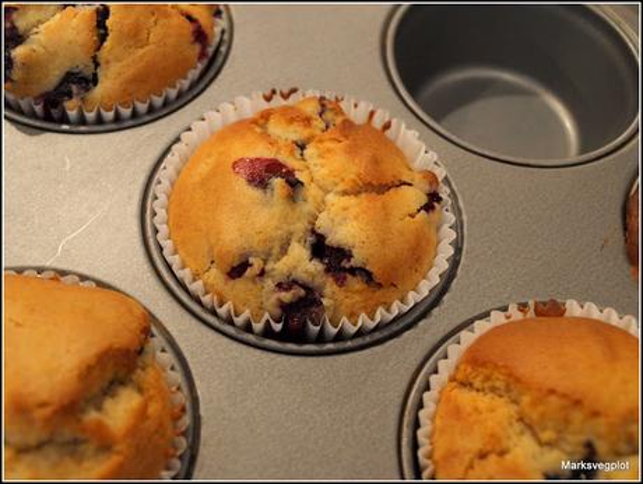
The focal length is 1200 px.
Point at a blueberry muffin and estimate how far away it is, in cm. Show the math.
Location: (305, 217)
Opposite edges: (171, 203), (434, 228)
Apparent span = sqrt((434 - 171)^2 + (228 - 203)^2) = 264 px
Actual span ≈ 5.9 cm
Depth = focal length * actual span / apparent span = 1200 * 5.9 / 264 = 26.8 cm
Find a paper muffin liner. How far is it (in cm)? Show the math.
Location: (357, 116)
Opposite edges: (158, 183), (454, 239)
Apparent span = sqrt((454 - 158)^2 + (239 - 183)^2) = 301 px
Actual span ≈ 7.2 cm
Depth = focal length * actual span / apparent span = 1200 * 7.2 / 301 = 28.7 cm
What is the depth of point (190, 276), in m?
0.27
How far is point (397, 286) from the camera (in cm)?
26.5
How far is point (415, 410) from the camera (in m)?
0.26
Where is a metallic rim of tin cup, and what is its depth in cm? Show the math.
Location: (278, 343)
Opposite edges: (153, 265), (435, 307)
Apparent span = sqrt((435 - 153)^2 + (307 - 265)^2) = 285 px
Actual span ≈ 6.3 cm
Depth = focal length * actual span / apparent span = 1200 * 6.3 / 285 = 26.5 cm
